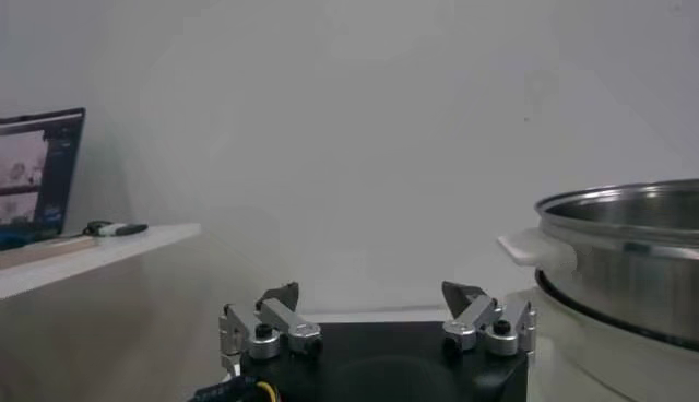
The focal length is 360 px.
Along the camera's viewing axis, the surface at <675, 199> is forty centimetres out.
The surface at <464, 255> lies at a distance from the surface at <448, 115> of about twenty-five centimetres.
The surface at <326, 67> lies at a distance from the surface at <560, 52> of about thirty-nine centimetres.
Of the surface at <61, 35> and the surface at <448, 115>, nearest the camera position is the surface at <448, 115>.
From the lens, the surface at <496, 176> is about sixty-two centimetres away.
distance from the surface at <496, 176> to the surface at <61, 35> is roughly ninety centimetres
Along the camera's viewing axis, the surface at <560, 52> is fifty-eight centimetres out.
